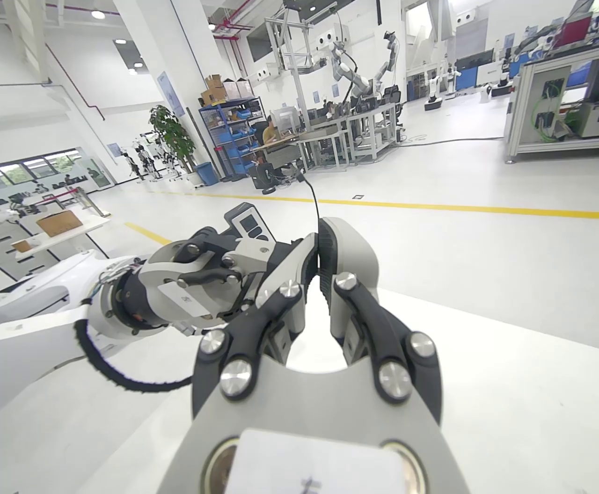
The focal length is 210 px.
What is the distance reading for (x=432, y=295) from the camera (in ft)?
3.977

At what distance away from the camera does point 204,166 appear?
4.879m

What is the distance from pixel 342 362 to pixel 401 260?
1288mm

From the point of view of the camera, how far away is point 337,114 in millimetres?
3775

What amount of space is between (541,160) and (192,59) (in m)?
5.968

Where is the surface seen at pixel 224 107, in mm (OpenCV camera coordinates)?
(-1979, -2632, 4430)

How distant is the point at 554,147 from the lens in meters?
2.069

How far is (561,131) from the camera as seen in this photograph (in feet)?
6.870

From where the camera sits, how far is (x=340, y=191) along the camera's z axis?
114.63 inches

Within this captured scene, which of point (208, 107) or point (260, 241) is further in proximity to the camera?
point (208, 107)

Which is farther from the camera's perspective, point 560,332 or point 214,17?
point 214,17

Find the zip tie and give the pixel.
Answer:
(317, 207)

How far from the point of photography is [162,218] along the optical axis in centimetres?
368.9

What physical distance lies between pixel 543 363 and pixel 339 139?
388.7 centimetres

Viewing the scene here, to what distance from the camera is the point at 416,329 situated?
14.70 inches

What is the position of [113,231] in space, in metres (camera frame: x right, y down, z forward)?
(-3.500, 0.015, 3.584)

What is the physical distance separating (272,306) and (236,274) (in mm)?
70

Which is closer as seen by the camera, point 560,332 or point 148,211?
point 560,332
